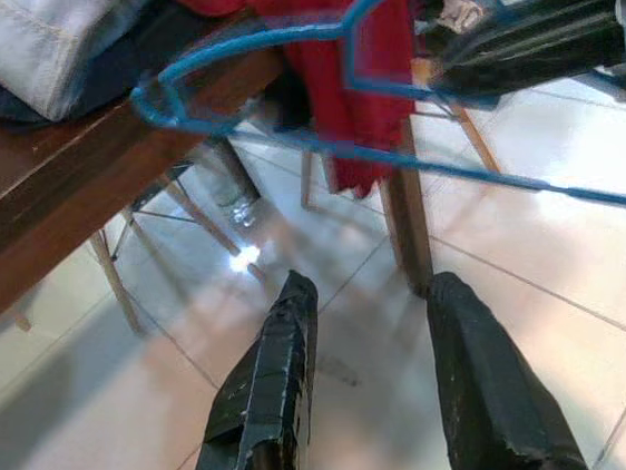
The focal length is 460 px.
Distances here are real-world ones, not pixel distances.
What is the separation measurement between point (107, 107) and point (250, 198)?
82.8 centimetres

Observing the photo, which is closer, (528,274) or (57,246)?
(57,246)

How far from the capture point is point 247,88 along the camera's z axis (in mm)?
402

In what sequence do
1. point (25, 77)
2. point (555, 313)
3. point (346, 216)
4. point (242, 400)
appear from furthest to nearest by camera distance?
point (346, 216) → point (555, 313) → point (25, 77) → point (242, 400)

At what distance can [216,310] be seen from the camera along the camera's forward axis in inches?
38.40

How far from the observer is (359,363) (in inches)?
33.02

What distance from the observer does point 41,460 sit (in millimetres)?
875

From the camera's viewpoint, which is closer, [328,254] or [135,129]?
[135,129]

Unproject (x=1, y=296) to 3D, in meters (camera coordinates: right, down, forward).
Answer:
(-0.227, 0.045, 0.328)

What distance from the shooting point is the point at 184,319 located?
3.219 ft

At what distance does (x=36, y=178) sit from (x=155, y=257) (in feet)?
2.77

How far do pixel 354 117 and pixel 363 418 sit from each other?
563 mm

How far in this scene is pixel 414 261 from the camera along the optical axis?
0.82m

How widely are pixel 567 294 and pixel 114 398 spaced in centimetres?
90.1

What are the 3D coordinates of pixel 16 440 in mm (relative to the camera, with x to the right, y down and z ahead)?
(-607, 421, 912)

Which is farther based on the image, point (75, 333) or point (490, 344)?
point (75, 333)

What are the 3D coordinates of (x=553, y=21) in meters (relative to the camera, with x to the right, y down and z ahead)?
(0.089, -0.079, 0.165)

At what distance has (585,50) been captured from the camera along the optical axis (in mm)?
159

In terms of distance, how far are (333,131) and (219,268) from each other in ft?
2.12

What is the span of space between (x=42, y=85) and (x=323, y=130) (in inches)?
9.90

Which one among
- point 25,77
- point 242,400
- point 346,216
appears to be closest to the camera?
point 242,400

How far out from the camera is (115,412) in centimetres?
89.2

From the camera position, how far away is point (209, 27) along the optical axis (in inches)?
13.85
